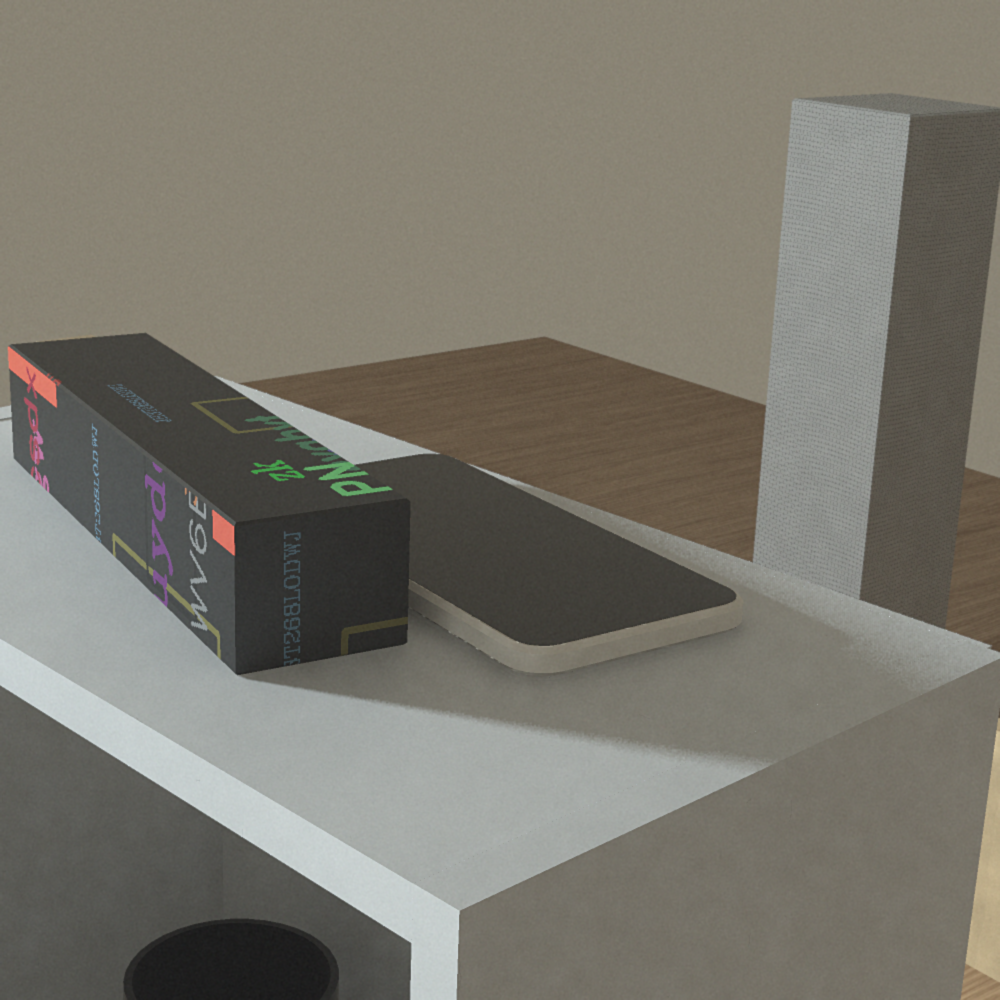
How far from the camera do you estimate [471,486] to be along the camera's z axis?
1.880 feet

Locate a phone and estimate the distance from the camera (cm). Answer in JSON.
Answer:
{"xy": [540, 574], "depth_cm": 50.1}

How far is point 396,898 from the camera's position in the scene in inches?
14.31

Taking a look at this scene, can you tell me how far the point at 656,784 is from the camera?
401mm

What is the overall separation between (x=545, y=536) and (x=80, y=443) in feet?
0.458

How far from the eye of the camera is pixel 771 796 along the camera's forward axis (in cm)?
41.6

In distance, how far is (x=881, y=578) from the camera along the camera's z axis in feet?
11.149

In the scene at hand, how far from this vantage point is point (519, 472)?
5.362m

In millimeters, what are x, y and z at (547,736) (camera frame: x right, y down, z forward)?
(11, 55, 424)

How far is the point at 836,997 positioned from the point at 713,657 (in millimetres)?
91

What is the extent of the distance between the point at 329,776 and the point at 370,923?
32.8cm

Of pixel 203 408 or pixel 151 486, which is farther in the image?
pixel 203 408

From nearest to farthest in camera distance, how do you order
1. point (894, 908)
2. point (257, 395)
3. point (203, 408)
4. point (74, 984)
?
point (894, 908) < point (203, 408) < point (257, 395) < point (74, 984)

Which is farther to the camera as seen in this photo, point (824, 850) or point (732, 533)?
point (732, 533)

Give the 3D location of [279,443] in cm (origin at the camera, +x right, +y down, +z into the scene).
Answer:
(-6.0, -1.5, 50.0)

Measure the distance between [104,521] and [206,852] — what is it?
0.285 meters

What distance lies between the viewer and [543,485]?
5.252 meters

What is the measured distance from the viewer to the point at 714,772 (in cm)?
40.8
